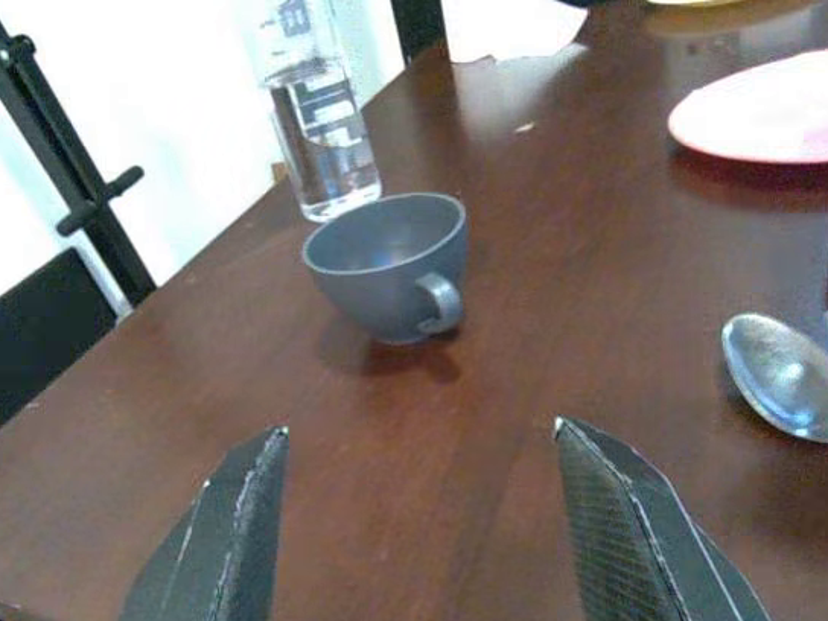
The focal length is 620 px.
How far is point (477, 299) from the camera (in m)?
0.387
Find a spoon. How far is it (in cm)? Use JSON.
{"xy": [787, 379], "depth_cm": 25.4}
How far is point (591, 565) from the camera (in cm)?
9.4
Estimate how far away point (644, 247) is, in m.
0.381
